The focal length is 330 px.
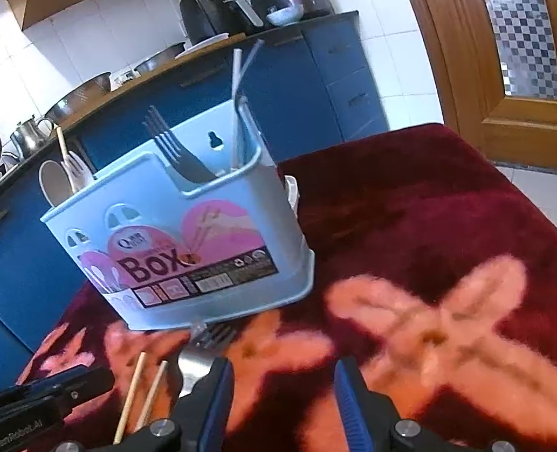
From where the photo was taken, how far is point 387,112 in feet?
4.91

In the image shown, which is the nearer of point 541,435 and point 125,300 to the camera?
point 541,435

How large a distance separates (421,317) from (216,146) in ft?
0.61

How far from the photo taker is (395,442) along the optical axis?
6.5 centimetres

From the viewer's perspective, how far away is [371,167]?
0.37 metres

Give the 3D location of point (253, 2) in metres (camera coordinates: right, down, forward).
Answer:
(-0.110, -0.985, 1.199)

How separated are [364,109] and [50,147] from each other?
47.91 inches

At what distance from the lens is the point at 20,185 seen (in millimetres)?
532

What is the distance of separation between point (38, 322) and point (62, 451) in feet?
2.35

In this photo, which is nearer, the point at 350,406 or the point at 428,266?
the point at 350,406

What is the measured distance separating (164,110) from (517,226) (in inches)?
30.48

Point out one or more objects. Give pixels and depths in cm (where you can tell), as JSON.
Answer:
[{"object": "light blue utensil box", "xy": [185, 243], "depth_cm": 21.7}, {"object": "wooden door", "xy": [514, 16]}, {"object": "metal fork", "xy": [198, 359], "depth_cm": 19.7}]

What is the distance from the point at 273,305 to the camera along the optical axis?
0.794ft

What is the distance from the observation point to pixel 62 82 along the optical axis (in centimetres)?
95.0

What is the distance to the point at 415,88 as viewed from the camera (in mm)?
1327

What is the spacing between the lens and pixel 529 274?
16.8 cm

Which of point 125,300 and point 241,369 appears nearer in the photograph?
point 241,369

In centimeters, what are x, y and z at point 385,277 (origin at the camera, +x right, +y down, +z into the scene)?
(7.4, 3.4, 21.9)
